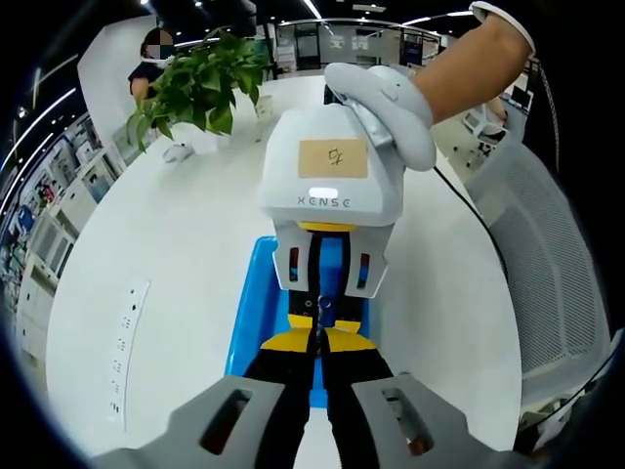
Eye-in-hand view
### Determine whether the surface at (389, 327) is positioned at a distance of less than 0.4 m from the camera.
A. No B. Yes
B

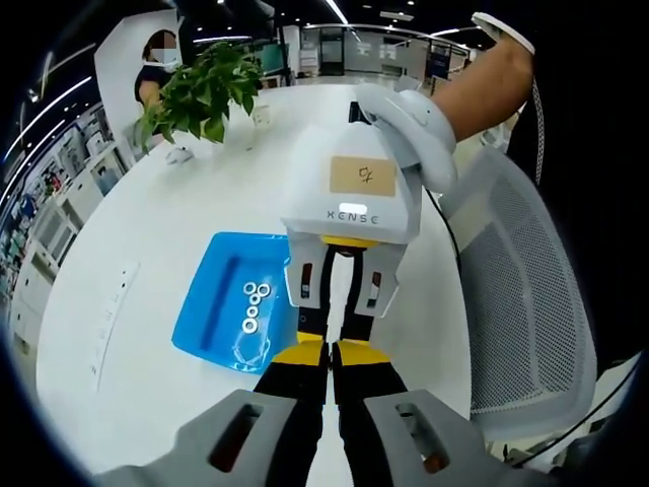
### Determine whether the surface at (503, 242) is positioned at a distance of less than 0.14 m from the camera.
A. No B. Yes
A

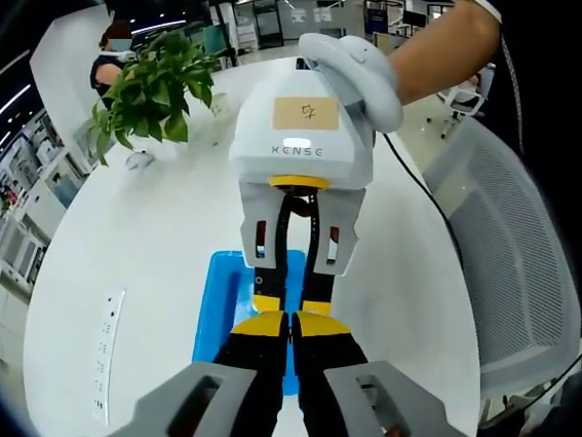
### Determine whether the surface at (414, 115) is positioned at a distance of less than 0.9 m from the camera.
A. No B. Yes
A

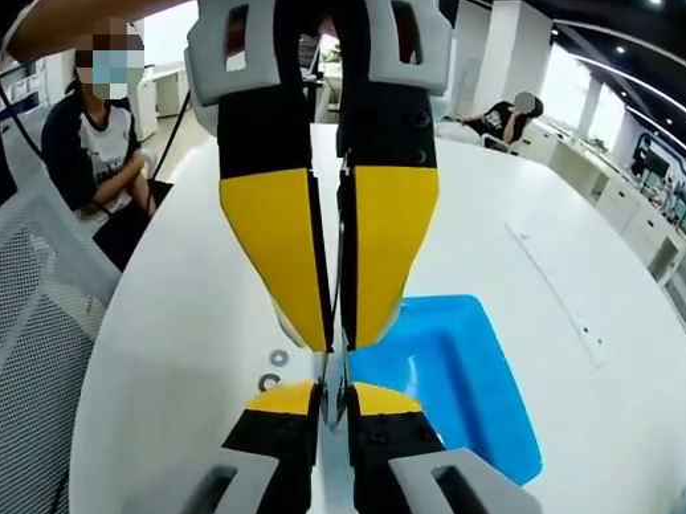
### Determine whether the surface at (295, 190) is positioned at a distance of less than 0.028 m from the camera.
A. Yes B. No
B

